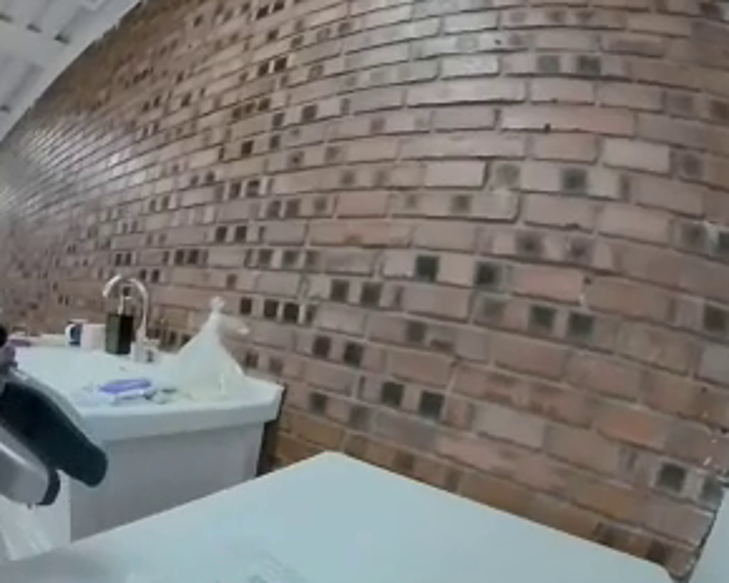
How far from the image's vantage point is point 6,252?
2096mm

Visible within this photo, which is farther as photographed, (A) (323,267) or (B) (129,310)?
(B) (129,310)

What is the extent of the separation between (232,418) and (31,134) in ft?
9.677

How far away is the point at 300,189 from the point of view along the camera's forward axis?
88.6 centimetres

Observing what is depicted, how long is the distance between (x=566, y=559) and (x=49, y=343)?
4.978ft

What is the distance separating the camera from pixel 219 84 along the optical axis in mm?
1099

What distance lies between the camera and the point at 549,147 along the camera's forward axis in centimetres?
66.7

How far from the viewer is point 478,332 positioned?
25.94 inches

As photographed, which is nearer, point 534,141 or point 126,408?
point 126,408

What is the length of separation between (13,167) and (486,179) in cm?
341.5

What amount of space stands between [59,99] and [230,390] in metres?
2.478

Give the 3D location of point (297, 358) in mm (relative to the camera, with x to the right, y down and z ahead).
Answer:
(-142, 141, 809)

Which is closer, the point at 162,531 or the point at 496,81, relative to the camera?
the point at 162,531

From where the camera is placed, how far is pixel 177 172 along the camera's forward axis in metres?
1.127

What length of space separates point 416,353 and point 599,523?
423mm

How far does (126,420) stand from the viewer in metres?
0.468

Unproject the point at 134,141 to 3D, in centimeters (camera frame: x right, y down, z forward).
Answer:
(-82.7, -61.7, 129.7)

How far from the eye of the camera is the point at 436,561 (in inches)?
14.11

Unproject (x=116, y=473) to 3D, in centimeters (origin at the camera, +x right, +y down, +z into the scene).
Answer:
(-38.6, 27.2, 46.2)

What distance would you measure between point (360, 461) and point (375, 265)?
387 mm

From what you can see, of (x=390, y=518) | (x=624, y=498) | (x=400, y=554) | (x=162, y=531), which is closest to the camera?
(x=162, y=531)

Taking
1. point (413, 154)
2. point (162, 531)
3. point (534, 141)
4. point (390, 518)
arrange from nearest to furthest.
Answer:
point (162, 531) < point (390, 518) < point (534, 141) < point (413, 154)

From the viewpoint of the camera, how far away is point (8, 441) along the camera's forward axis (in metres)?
0.127
